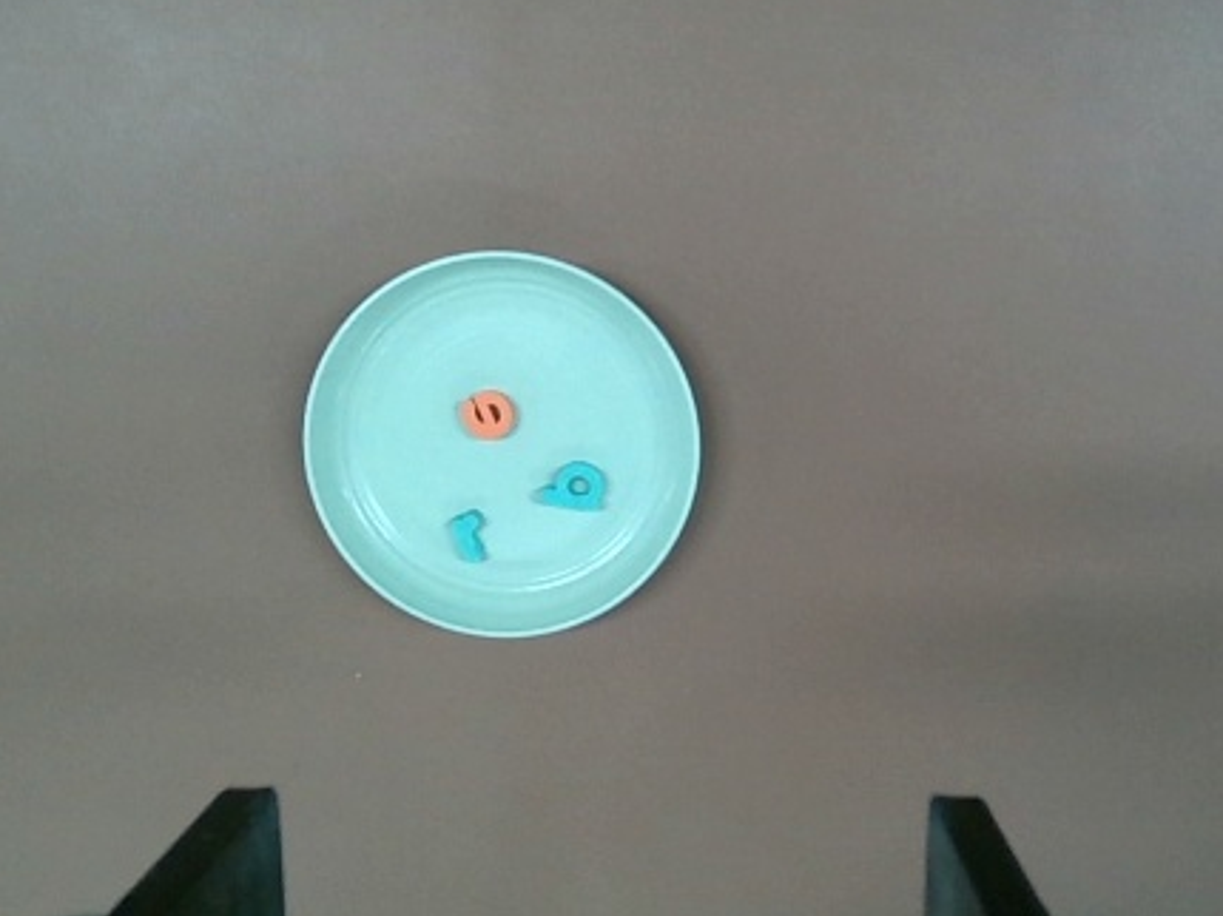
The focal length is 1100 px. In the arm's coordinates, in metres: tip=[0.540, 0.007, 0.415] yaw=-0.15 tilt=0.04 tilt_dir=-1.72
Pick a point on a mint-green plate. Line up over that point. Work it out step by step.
Mint-green plate: at (530, 328)
Going straight down, the gripper lands at: (657, 417)
Offset right in the picture ≈ -0.065 m
Offset up in the picture ≈ 0.046 m
Picture right, in the arm's axes = (cos(yaw), sin(yaw)) = (cos(-0.15), sin(-0.15)) = (0.989, -0.149)
Picture up, in the arm's axes = (-sin(yaw), cos(yaw)) = (0.149, 0.989)
Move = offset right · picture right + offset up · picture up = -0.065 · (0.989, -0.149) + 0.046 · (0.149, 0.989) = (-0.057, 0.055) m
Goal = tip + move = (0.540, 0.007) + (-0.057, 0.055) = (0.483, 0.062) m
Distance to move = √((-0.057)² + 0.055²) = 0.079 m
Lined up before the move (within 0.02 m)? 0.079 ≥ 0.02, so no
